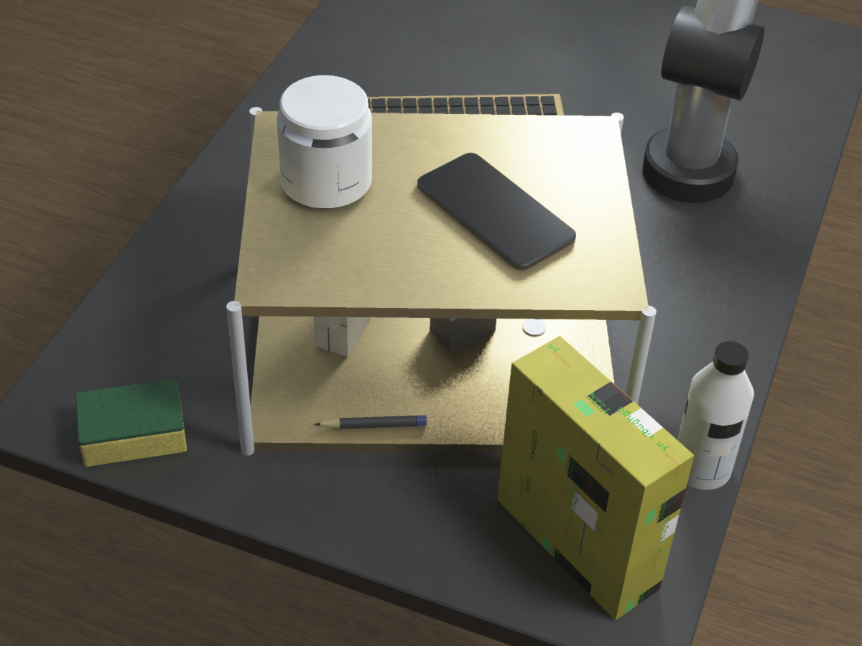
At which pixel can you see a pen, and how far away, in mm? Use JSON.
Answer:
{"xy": [376, 422], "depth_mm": 1424}

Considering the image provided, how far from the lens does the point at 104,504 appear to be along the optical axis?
2.31m

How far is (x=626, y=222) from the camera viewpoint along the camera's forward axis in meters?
1.37

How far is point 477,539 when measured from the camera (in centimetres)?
135.7

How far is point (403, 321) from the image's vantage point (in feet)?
5.03

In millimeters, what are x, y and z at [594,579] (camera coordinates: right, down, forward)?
(146, 229, 1298)

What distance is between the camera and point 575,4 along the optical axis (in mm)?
1973

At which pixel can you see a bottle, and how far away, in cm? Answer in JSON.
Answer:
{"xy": [717, 415], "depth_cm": 132.7}

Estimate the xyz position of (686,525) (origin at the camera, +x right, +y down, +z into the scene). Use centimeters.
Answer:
(24.2, 19.2, 137.5)

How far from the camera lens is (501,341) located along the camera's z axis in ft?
4.98

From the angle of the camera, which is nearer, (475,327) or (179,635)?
(475,327)

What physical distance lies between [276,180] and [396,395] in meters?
0.25

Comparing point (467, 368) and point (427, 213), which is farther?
point (467, 368)

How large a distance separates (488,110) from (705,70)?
0.30m

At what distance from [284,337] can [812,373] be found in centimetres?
132.4

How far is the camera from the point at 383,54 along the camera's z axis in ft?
6.17

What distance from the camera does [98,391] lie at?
141.8 centimetres

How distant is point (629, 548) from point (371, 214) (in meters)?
0.39

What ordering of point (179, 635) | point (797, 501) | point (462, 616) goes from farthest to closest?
point (797, 501)
point (179, 635)
point (462, 616)
